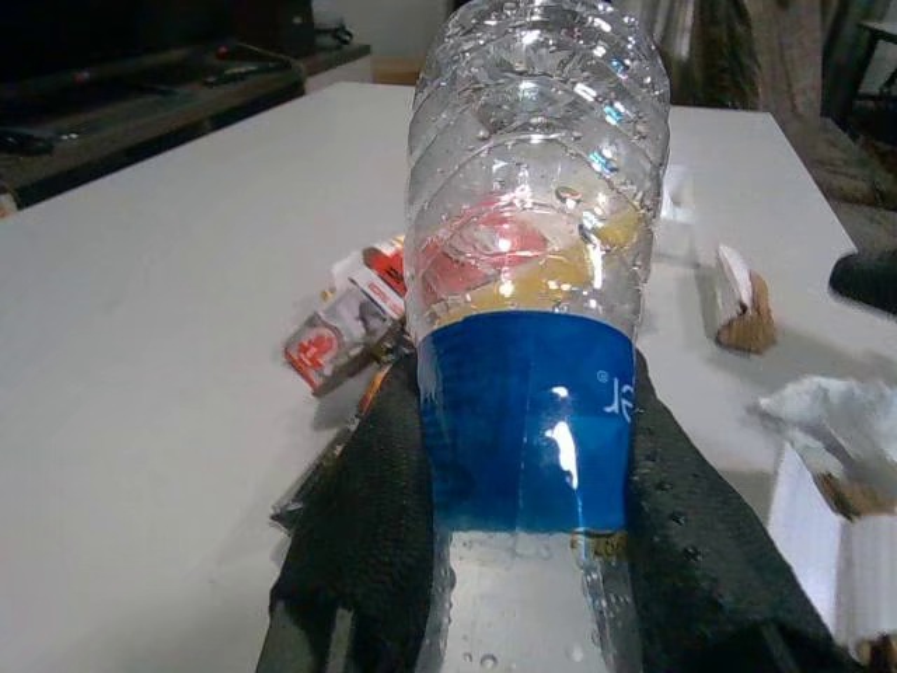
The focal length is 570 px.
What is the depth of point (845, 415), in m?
0.28
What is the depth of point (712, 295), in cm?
38.0
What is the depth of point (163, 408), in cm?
28.1
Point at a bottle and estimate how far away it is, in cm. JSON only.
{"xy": [540, 132], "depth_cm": 8.7}
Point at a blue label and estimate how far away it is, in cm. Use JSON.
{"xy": [527, 396], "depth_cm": 6.5}
